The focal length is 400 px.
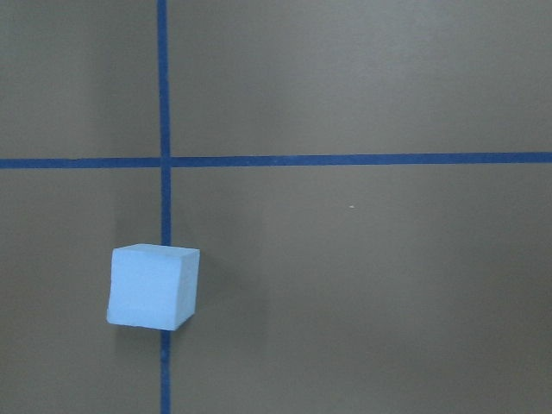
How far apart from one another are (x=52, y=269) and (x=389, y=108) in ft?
1.200

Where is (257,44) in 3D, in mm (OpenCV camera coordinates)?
(-18, -157, 387)

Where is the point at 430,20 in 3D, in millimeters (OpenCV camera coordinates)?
(147, -176, 377)

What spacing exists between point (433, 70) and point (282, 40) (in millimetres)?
147

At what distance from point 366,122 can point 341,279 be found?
5.98 inches

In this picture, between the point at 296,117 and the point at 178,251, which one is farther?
the point at 296,117

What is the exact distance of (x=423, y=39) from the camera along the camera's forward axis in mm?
377

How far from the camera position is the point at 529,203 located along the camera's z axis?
36.7 centimetres

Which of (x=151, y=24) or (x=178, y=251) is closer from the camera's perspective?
(x=178, y=251)

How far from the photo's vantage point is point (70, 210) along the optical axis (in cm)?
39.5

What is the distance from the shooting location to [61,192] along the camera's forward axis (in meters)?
0.396

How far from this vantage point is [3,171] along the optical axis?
1.315ft

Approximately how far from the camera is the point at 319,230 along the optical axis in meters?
0.379

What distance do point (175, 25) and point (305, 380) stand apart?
0.367m

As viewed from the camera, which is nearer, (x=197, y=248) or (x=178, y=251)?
(x=178, y=251)

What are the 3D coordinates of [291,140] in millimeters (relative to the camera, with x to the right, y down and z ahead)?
(14, -63, 383)

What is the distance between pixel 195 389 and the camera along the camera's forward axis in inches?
15.08

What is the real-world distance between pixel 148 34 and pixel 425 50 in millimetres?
270

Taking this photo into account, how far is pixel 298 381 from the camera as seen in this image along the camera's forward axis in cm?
37.6

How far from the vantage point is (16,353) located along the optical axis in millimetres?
395

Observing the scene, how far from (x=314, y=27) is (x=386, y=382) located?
0.344 m
